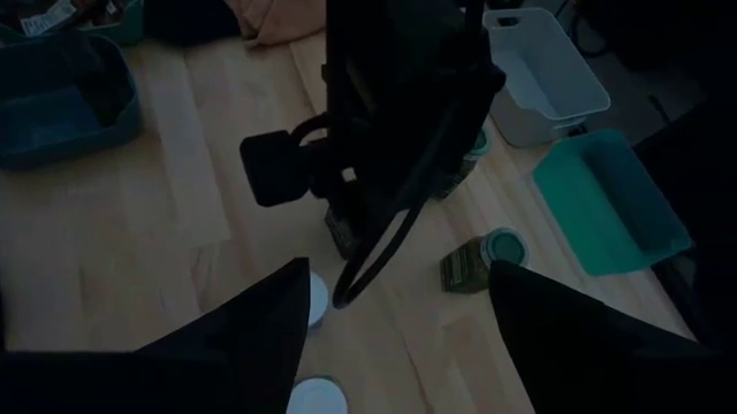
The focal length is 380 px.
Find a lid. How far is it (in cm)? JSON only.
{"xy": [502, 245], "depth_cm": 35.2}
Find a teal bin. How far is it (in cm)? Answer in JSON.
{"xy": [623, 228], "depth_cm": 54.2}
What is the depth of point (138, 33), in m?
0.45
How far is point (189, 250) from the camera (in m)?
0.38
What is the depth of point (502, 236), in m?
0.36
